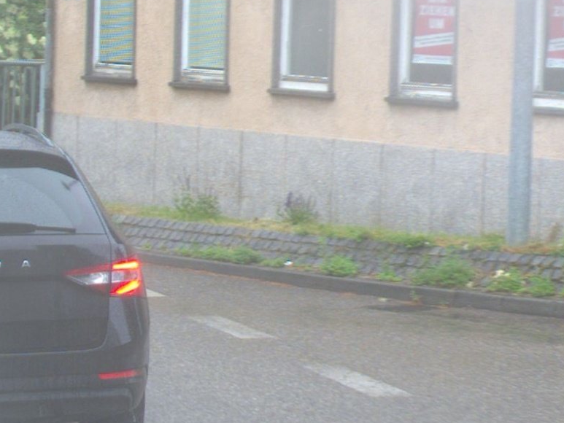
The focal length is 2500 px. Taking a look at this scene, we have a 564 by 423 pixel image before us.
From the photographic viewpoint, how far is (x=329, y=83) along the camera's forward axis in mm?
25774

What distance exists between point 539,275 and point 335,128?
7460 millimetres

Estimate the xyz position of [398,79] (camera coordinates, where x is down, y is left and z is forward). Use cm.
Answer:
(-131, -116, 2493)

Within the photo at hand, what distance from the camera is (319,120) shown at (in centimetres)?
2582

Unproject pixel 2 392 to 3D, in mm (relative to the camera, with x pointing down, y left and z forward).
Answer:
(696, 1078, 9677)

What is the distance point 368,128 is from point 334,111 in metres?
0.53

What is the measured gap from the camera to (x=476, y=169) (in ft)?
78.5

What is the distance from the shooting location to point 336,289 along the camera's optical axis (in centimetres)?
1988

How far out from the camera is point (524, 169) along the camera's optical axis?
23595mm

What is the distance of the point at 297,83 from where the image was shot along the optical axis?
2608cm

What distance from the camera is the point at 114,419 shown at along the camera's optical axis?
9.79 m

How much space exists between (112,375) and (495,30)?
14473mm

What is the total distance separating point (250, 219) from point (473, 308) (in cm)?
485

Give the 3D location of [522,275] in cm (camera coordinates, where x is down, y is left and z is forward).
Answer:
(47, -178, 1845)

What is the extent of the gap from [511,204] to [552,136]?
4.26 meters

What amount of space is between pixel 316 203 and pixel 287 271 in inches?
105

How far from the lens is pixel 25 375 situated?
9806 mm

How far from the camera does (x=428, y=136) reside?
24.6 meters
